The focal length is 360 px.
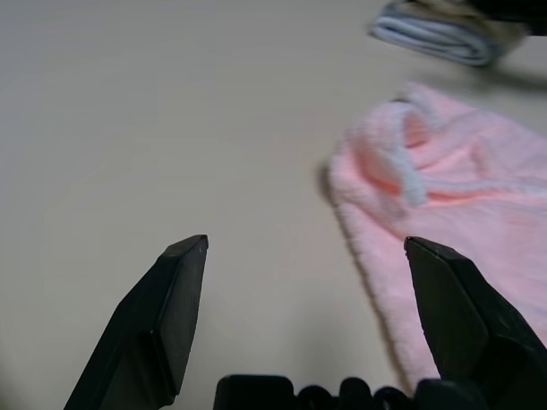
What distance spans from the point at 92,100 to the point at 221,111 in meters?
0.123

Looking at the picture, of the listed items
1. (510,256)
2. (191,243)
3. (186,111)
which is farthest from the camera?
(186,111)

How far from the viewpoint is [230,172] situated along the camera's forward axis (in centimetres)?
27.3

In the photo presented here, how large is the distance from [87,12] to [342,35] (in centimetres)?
35.2

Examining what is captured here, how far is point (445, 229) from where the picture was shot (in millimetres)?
239

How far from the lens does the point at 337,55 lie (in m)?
0.437

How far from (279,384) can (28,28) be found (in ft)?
1.800

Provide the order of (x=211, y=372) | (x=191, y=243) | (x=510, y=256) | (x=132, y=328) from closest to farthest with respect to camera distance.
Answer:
(x=132, y=328) → (x=191, y=243) → (x=211, y=372) → (x=510, y=256)

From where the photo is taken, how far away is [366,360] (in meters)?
0.178

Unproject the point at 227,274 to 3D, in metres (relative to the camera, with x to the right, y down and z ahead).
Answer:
(-0.027, 0.041, 0.208)

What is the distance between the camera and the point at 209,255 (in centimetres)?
21.6

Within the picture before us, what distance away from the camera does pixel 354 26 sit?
51.5 cm

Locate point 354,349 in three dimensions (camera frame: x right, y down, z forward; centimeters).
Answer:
(4.2, 7.5, 18.1)

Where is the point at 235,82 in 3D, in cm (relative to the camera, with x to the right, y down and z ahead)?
(-4.1, -12.8, 37.2)

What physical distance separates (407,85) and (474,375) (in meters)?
0.373

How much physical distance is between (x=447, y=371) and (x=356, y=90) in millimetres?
336

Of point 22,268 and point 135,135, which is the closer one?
point 22,268

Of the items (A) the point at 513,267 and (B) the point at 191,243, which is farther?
(A) the point at 513,267

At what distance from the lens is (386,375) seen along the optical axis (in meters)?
0.173

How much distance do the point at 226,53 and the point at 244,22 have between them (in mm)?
105

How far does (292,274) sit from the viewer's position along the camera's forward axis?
0.209 m

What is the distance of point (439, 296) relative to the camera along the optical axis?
0.095m

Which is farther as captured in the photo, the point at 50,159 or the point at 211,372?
the point at 50,159
